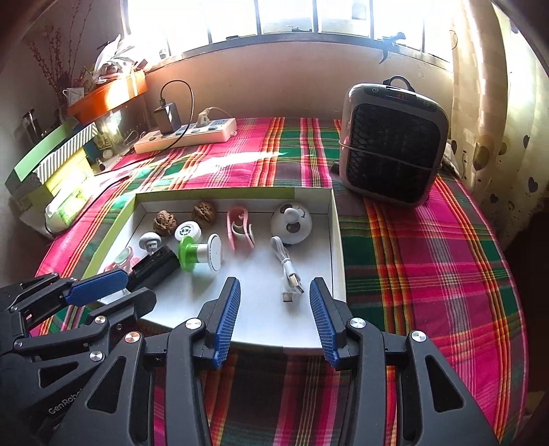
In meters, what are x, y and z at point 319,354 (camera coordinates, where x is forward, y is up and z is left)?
(0.125, -0.086, -0.032)

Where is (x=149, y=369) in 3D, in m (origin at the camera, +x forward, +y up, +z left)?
(0.060, -0.056, 0.049)

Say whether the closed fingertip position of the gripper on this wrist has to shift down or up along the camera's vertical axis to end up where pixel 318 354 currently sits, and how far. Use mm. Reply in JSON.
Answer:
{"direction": "down", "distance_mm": 48}

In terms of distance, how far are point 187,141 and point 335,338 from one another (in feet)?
1.415

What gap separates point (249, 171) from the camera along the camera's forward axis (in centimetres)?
29.2

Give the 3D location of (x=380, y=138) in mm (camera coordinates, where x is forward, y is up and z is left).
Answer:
(176, 90, -107)

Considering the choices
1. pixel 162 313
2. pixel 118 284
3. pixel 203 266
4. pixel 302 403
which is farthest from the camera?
pixel 203 266

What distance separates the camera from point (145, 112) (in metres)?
0.504

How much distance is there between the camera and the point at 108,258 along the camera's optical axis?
18.3cm

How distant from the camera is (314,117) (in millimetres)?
481

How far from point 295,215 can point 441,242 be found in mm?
172

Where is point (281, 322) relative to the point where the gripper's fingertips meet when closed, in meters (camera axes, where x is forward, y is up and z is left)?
(0.022, -0.034, -0.005)

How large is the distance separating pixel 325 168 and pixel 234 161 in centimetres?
14.0

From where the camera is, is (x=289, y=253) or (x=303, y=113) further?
(x=303, y=113)

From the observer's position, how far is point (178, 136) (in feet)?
1.238

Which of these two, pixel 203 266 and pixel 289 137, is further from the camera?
pixel 289 137

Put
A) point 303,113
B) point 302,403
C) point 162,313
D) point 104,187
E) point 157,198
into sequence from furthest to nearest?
1. point 303,113
2. point 104,187
3. point 157,198
4. point 162,313
5. point 302,403

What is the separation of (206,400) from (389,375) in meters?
0.136

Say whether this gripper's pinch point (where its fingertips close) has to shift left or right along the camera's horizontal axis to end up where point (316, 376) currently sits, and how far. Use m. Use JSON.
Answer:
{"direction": "right", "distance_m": 0.030}

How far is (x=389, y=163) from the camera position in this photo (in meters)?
0.186

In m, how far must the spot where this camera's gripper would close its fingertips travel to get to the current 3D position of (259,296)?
0.044

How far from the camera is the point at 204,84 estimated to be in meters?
0.459

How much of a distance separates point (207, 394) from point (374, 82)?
61.8cm

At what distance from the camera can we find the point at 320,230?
0.678 feet

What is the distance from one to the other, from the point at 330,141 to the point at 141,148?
0.422 m

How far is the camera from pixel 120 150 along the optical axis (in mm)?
460

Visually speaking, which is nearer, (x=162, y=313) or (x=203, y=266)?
(x=162, y=313)
